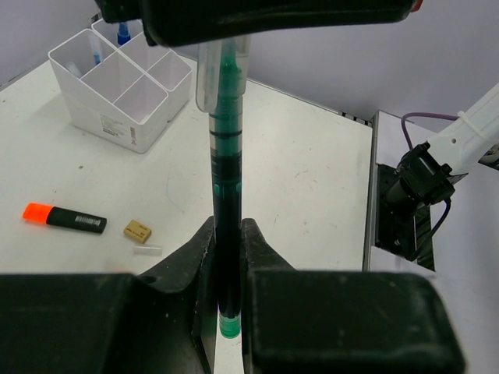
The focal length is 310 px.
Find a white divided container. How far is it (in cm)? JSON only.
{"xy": [123, 104], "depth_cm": 49.1}
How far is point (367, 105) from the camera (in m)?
0.754
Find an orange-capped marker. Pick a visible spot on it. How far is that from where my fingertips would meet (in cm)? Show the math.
Where the fingertips would meet: at (232, 224), depth ≈ 14.9 cm
Orange-capped marker: at (45, 214), depth ≈ 41.6 cm
Ahead = object depth − fingertip depth = 41.6 − 14.9 = 26.7 cm
Right of the fingertips ≈ -26.6 cm
Down from the fingertips ≈ 1.7 cm
Total distance = √(ahead² + right² + down²) = √(26.7² + (-26.6)² + 1.7²) = 37.7 cm
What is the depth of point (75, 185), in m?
0.468
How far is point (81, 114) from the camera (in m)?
0.503
